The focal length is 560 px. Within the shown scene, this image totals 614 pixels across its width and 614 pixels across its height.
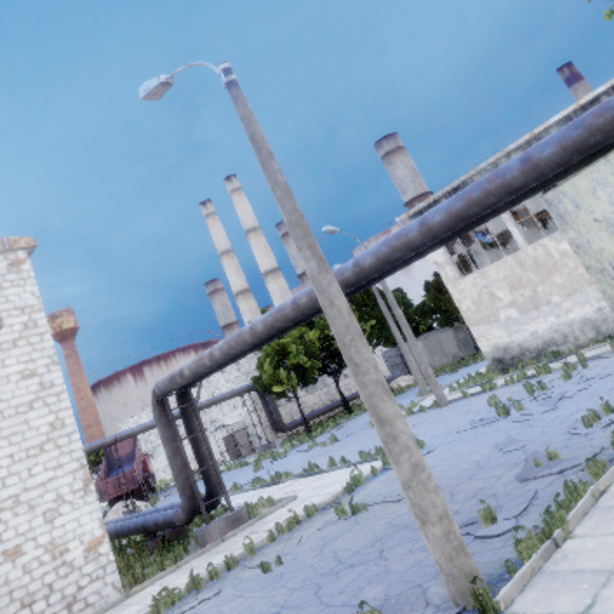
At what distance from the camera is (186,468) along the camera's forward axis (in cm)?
1913

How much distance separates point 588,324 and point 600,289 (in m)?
25.9

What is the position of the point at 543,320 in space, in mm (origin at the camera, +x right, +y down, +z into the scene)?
(11431, 340, 30131)

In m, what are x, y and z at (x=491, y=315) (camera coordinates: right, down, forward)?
(9.52, 0.13, 31.86)

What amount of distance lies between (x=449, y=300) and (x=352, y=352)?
4649 cm

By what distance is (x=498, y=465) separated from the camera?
582 inches

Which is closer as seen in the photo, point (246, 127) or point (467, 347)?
point (246, 127)

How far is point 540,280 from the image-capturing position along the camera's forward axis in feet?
97.5

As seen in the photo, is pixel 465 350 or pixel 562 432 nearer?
pixel 562 432

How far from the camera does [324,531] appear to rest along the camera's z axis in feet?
49.6

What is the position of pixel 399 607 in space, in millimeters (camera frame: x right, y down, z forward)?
(1195, 4152, 9023)

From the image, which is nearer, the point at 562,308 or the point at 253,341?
the point at 253,341

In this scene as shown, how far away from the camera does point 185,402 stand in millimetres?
20273

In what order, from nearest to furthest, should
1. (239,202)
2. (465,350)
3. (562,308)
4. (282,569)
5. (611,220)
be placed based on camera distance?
1. (611,220)
2. (282,569)
3. (562,308)
4. (465,350)
5. (239,202)

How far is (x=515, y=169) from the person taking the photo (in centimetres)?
964

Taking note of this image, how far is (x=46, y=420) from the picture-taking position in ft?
55.0

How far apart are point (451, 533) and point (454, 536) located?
0.20ft

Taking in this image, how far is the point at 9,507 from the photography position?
608 inches

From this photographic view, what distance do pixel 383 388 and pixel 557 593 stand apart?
2980 millimetres

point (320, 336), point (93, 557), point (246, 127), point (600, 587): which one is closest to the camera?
point (600, 587)

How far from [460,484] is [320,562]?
152 inches

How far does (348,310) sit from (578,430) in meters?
8.69

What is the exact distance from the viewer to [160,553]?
18946 mm
